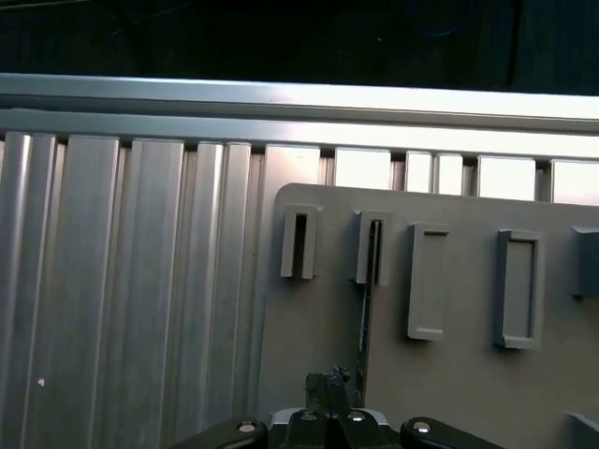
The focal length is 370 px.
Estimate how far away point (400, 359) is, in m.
0.19
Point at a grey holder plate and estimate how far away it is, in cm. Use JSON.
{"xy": [485, 326], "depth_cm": 19.2}
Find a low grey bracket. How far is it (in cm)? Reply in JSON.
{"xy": [520, 252], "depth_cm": 18.4}
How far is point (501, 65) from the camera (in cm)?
100.5
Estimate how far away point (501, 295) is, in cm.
18.6
